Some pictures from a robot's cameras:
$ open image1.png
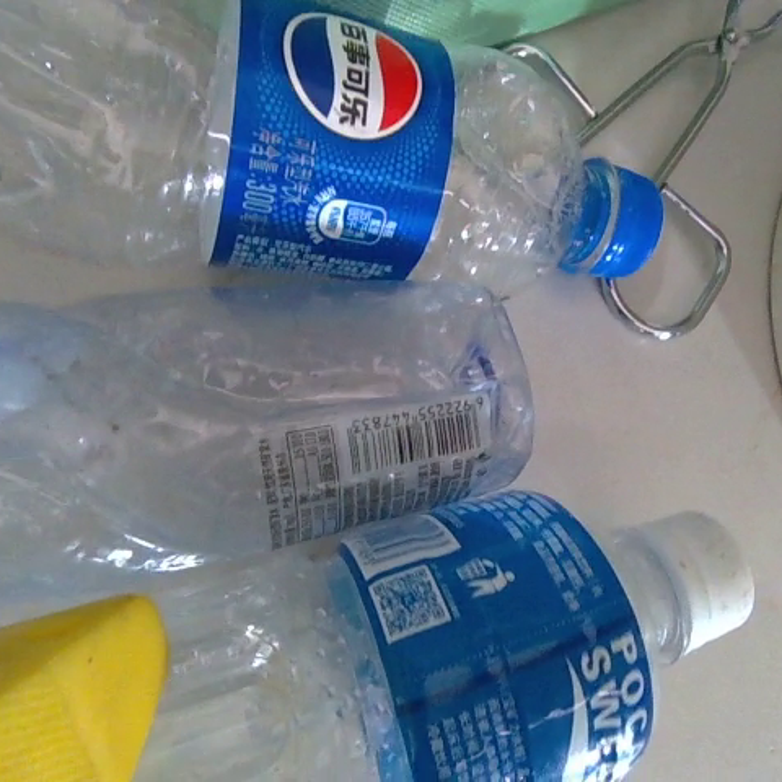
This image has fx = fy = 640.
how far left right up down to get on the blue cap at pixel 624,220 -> Needs 3.7 cm right and 4.0 cm up to point at the blue cap at pixel 624,220.
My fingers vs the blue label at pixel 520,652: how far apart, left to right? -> My estimate is 0.7 cm right.
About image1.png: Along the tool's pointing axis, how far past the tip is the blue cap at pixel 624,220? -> About 9.9 cm.
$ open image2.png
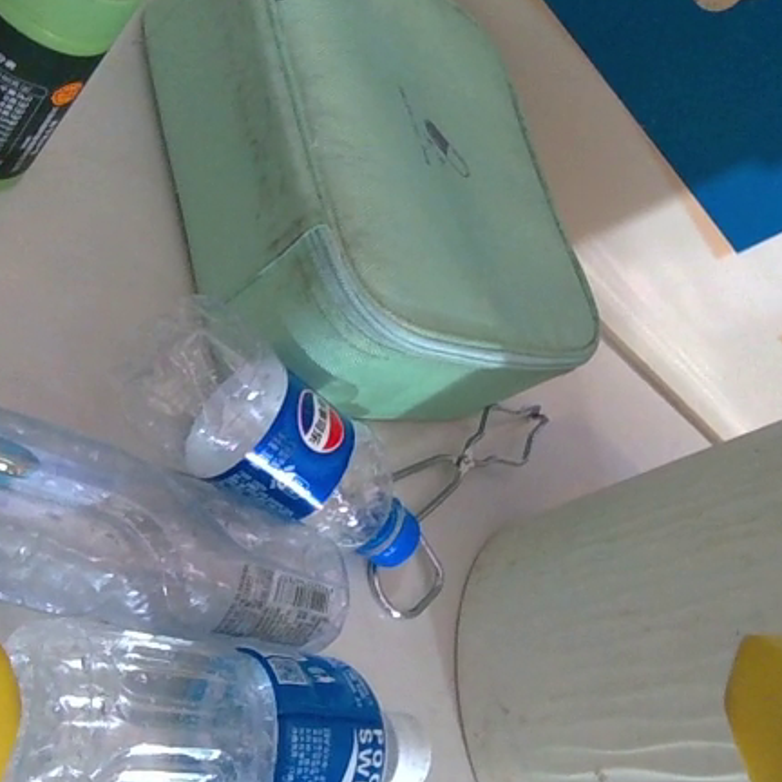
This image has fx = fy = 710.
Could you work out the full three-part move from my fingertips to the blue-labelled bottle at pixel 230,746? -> 3.9 cm left, 10.6 cm down and 7.4 cm forward.
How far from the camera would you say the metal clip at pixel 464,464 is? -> 42.0 cm, roughly.
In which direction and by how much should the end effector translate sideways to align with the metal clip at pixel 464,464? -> Probably 5.9 cm right.
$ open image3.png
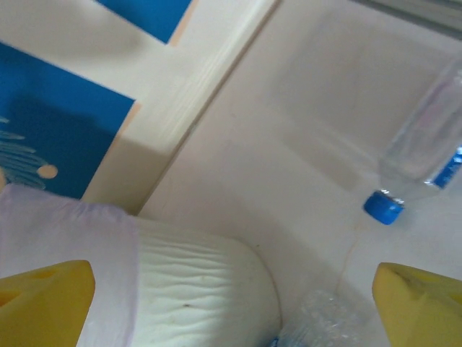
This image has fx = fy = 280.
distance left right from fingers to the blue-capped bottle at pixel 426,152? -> It's 19.3 cm right.
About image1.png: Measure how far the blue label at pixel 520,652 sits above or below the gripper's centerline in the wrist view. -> Should be 1.5 cm down.
